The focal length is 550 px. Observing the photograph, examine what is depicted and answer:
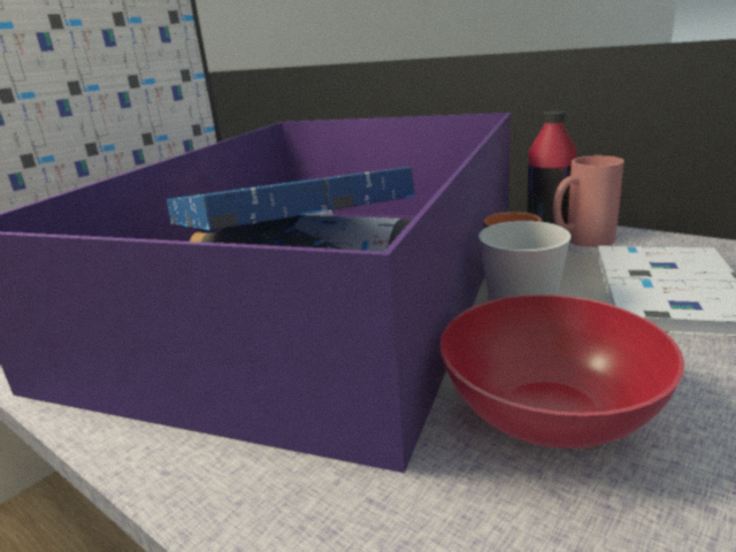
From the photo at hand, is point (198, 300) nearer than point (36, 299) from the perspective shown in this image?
Yes

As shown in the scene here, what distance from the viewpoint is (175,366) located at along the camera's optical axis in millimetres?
433

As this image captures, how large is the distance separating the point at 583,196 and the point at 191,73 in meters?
0.568

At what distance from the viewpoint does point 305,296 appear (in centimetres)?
36.1

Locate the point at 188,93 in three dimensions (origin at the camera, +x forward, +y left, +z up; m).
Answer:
(0.768, 0.254, 0.257)

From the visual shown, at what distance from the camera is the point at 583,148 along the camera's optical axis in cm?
103.0

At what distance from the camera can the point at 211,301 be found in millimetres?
392

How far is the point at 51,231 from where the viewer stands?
0.556 m

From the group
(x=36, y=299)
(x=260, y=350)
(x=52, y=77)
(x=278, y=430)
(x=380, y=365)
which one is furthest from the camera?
(x=52, y=77)

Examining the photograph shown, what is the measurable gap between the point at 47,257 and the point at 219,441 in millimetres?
201

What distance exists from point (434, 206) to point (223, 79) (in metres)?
1.364

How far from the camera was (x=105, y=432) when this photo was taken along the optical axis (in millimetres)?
467

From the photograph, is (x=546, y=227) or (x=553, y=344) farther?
(x=546, y=227)

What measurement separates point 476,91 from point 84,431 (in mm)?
952

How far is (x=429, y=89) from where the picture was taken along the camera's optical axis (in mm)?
1186

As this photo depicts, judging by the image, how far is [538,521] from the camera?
1.136 ft

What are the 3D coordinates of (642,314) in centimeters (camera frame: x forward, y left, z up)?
(54.1, -27.2, -3.8)
